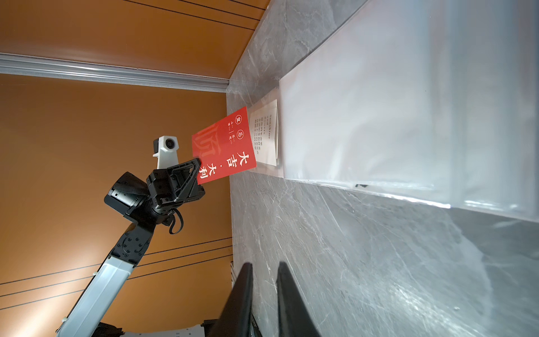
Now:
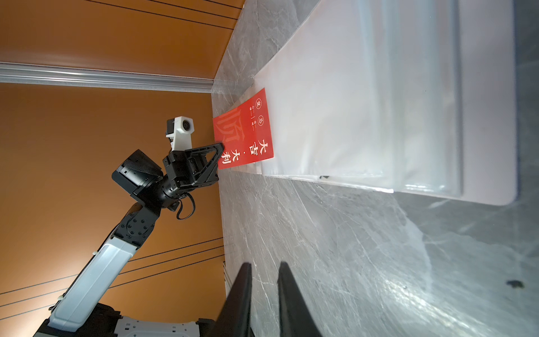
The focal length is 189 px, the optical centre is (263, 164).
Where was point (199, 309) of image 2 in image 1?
[204, 309]
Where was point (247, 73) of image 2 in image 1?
[269, 74]
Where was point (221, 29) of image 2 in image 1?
[241, 29]
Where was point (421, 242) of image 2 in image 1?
[480, 262]
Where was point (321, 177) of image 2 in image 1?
[357, 185]
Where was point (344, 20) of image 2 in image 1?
[397, 24]
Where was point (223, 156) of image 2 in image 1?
moved
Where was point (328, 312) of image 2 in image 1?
[355, 325]
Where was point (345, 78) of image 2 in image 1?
[394, 85]
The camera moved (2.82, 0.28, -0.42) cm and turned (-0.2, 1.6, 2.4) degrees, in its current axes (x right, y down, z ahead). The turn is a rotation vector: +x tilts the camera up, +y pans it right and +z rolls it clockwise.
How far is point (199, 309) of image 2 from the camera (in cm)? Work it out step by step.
Match in image 1: (204, 309)
Lens distortion: small, but non-square pixels can throw off triangulation
Depth ≈ 80.8 cm
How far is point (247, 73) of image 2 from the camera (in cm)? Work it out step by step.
Match in image 1: (269, 74)
Lens distortion: small, but non-square pixels can throw off triangulation
Depth ≈ 38.4 cm
